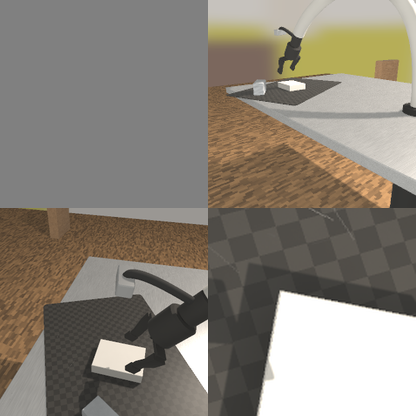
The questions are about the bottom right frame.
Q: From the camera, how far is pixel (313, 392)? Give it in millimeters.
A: 218
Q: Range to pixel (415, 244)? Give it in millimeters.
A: 267
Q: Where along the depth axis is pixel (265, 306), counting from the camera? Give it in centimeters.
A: 25.1
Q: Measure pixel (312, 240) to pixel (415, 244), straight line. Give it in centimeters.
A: 5.7
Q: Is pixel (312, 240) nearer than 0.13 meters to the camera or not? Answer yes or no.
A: No
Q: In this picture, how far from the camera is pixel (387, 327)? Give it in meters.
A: 0.228
